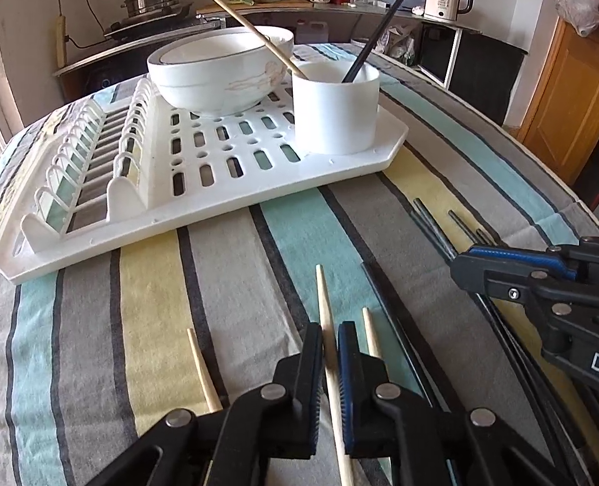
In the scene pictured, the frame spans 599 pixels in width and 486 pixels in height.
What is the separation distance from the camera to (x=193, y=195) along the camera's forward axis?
208mm

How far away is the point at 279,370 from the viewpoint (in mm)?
91

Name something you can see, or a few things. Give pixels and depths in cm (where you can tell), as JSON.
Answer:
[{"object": "white drying rack", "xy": [212, 168], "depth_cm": 23.2}, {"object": "wooden chopstick", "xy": [333, 359]}, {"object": "striped tablecloth", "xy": [134, 309], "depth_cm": 15.9}, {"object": "white cup", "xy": [336, 109], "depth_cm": 20.2}, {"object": "white bowl", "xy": [212, 73], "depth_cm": 22.8}]

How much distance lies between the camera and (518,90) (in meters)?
1.445

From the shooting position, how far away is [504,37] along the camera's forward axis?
1337 mm

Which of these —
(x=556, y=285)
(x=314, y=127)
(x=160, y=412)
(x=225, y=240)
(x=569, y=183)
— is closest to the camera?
(x=556, y=285)

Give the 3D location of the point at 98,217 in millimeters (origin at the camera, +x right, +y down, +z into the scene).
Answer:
(-156, -21, 201)

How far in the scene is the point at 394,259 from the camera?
181mm

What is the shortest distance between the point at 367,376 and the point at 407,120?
0.984 feet

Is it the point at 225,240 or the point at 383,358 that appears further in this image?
the point at 225,240

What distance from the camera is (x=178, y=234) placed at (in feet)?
0.641

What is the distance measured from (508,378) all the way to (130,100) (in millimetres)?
494

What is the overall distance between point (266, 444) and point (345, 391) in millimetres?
27

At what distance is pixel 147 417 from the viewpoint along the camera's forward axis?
120mm

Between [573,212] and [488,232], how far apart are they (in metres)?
0.136

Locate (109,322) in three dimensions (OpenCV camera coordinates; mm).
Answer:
(-114, 45, 152)

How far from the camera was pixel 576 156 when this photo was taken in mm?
1007

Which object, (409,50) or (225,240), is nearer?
(225,240)
